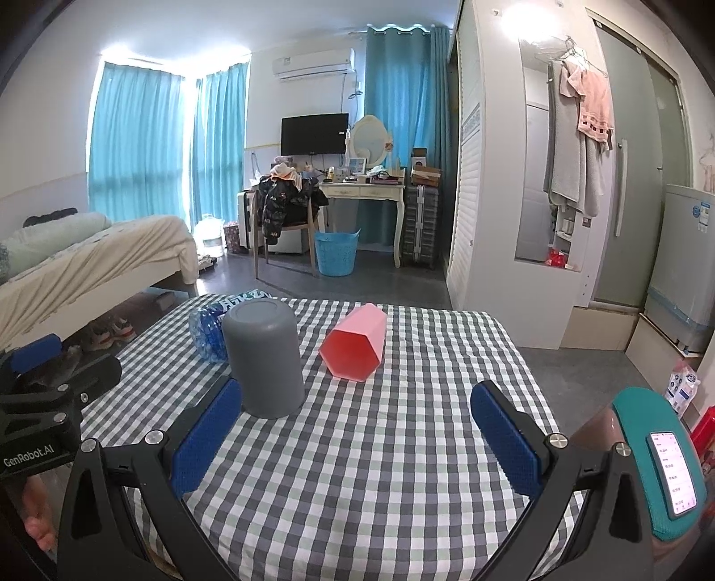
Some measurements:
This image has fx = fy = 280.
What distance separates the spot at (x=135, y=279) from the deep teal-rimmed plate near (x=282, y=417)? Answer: I can't answer that: there isn't a deep teal-rimmed plate in the photo.
Report the depth value at the pink hexagonal cup. Answer: The z-distance from the camera to the pink hexagonal cup is 285 mm.
